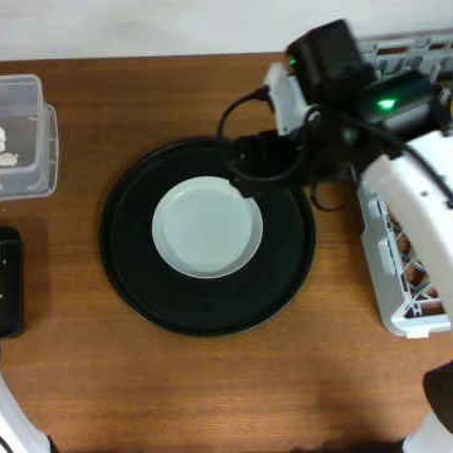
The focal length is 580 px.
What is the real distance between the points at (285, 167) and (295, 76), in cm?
10.6
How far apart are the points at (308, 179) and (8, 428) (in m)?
0.42
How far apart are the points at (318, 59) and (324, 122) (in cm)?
6.8
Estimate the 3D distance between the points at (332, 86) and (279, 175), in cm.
13.1
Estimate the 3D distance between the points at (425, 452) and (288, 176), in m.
0.34
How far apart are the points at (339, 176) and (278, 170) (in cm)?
7.7
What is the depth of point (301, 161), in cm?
60.5
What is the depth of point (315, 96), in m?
0.55
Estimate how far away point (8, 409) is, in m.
0.61
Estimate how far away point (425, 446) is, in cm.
62.9
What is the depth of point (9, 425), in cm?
60.2
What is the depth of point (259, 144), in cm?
62.8
